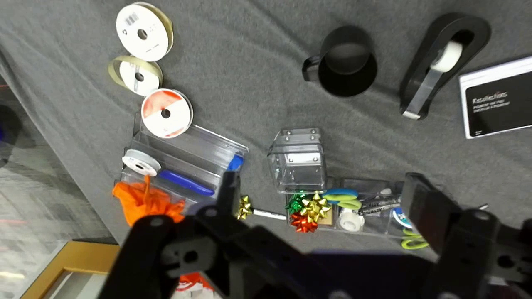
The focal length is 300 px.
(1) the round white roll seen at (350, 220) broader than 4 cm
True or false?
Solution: True.
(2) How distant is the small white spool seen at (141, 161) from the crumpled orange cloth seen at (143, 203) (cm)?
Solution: About 9.7 cm apart.
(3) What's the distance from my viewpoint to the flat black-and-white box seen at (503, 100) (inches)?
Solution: Depth: 19.8 in.
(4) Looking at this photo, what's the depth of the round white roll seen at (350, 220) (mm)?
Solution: Around 705 mm.
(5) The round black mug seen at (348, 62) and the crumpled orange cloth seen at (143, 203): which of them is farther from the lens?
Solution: The crumpled orange cloth sits farther back.
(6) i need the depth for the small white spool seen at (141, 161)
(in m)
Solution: Estimated at 0.682 m.
